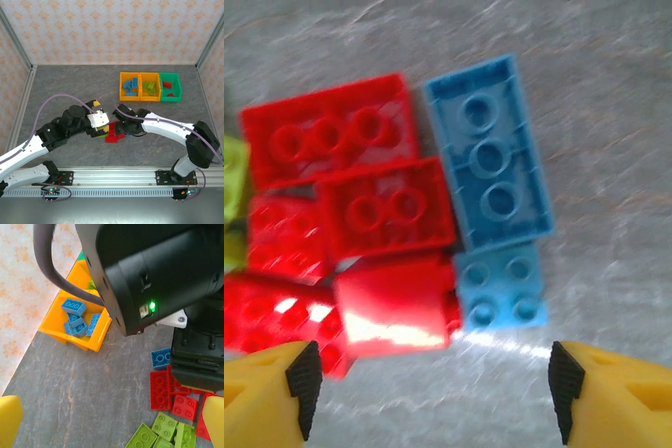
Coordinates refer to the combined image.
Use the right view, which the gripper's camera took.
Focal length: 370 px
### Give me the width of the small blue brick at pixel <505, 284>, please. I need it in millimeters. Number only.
32

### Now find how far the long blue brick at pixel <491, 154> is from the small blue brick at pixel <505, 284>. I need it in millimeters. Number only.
49

